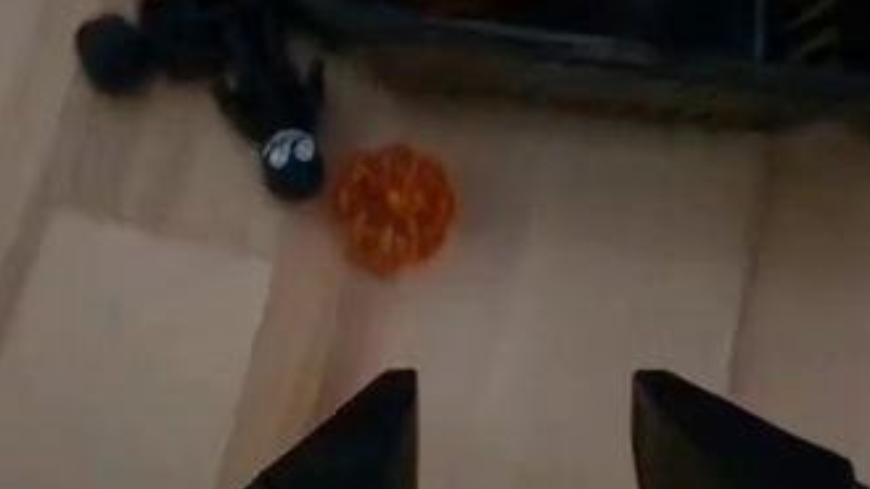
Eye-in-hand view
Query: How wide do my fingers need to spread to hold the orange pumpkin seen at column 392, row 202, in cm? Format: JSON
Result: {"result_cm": 2.4}
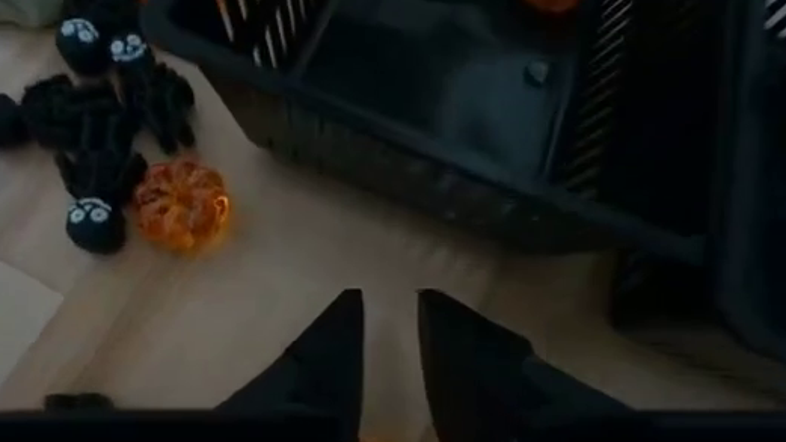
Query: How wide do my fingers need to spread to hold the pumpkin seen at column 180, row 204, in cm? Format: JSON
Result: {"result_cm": 2.4}
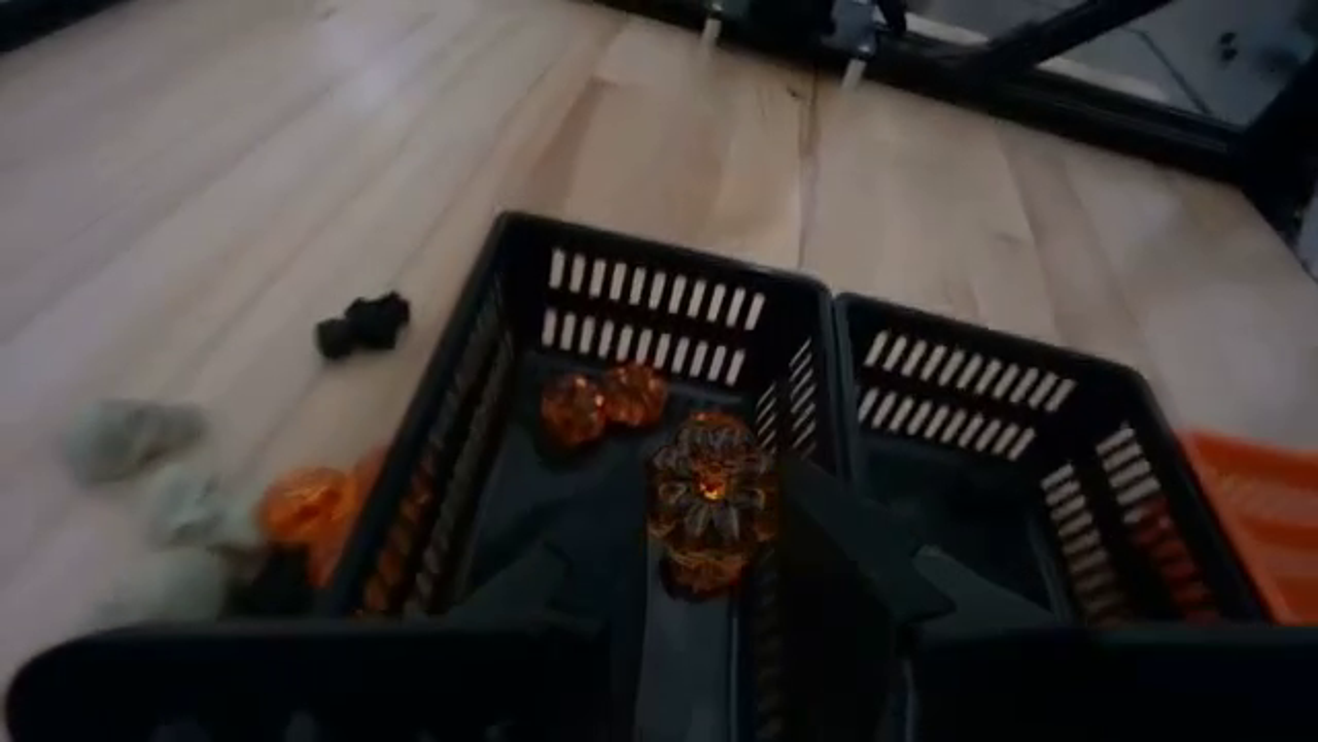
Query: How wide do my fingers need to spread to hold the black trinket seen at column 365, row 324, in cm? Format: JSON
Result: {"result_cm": 1.9}
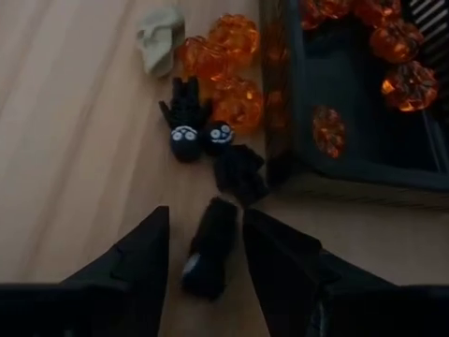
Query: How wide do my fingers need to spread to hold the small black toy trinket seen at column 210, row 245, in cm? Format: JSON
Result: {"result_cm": 1.3}
